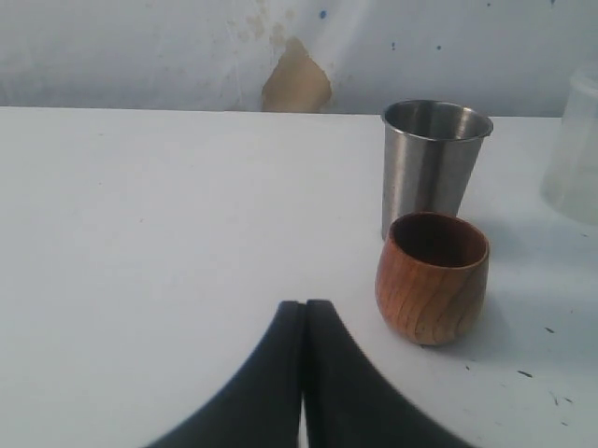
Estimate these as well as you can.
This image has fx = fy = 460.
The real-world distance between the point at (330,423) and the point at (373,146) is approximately 59.1 centimeters.
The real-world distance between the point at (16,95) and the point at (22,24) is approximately 12.0 centimeters.
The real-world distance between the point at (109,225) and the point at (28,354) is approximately 15.7 centimeters.
